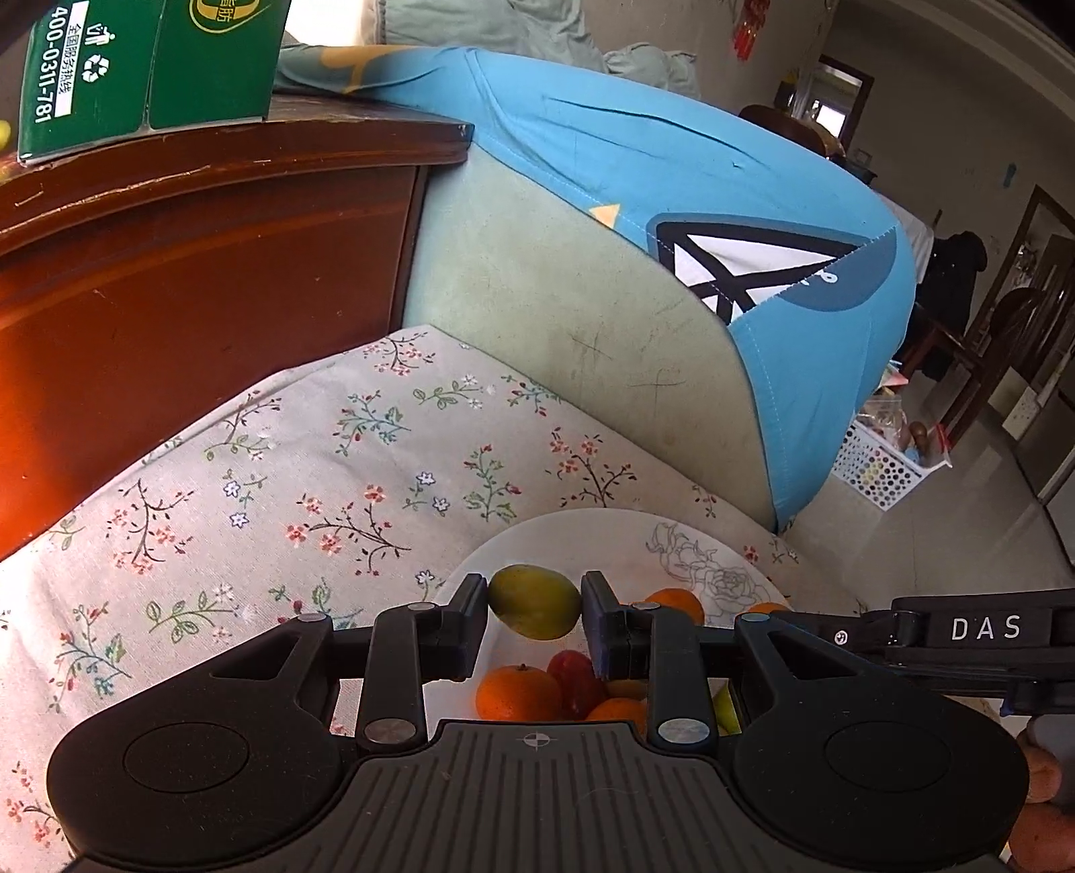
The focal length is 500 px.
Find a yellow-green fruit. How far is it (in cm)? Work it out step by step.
Location: (535, 602)
Edges: (523, 635), (544, 568)
Apparent size = √((544 - 523)² + (635 - 568)²) = 70 px
Actual size ≈ 2.1 cm
Depth = focal length × actual size / apparent size = 500 × 2.1 / 70 = 15.0 cm
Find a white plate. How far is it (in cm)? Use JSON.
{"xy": [643, 553], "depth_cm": 25.3}
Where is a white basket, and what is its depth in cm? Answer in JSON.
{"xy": [882, 474], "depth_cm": 98.9}
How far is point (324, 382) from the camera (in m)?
0.29
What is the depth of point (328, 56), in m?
0.31
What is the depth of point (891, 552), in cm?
98.1
